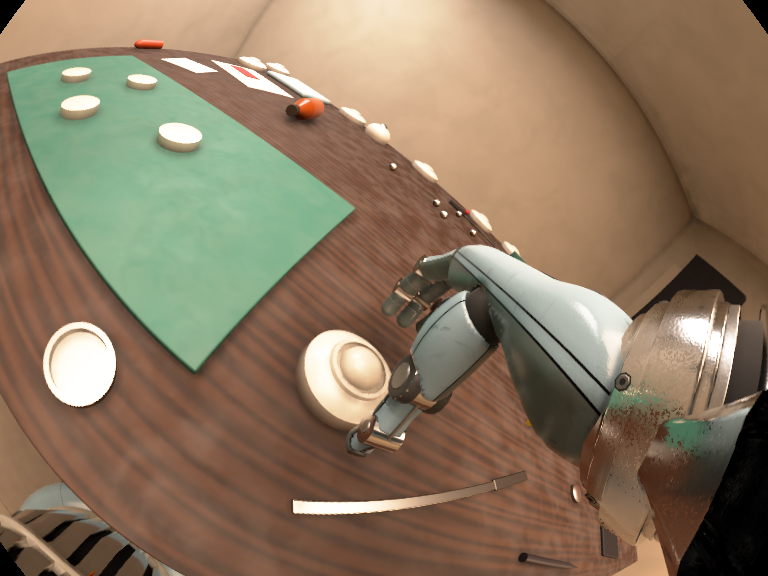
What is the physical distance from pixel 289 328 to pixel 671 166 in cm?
324.9

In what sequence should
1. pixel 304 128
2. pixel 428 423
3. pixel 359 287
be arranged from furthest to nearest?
pixel 304 128 > pixel 359 287 > pixel 428 423

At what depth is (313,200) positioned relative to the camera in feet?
1.149

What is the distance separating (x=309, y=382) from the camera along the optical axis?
0.170m

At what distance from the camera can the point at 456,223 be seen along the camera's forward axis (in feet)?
2.757

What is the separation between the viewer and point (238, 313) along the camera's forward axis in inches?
7.05

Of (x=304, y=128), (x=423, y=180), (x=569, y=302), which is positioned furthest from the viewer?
(x=423, y=180)

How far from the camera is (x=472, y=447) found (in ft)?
0.806

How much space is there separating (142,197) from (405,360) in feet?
0.834

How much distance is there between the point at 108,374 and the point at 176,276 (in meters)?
0.087

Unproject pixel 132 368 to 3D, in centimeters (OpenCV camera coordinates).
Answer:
(-14.8, 4.7, 11.0)

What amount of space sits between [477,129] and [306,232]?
2093mm

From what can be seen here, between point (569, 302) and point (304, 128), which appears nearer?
point (569, 302)

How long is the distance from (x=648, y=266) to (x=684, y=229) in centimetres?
63.2

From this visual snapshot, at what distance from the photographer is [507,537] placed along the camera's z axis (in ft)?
0.591

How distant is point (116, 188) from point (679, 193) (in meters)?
3.522

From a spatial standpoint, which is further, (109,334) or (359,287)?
(359,287)

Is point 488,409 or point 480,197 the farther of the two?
point 480,197

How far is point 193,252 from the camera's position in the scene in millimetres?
181

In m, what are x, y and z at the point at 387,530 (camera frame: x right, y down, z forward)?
(0.002, 0.168, 0.140)

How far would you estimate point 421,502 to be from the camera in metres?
0.168

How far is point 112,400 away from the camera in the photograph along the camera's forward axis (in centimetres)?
9.1

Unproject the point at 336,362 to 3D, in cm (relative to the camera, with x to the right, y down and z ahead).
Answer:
(-3.2, 5.0, 18.0)
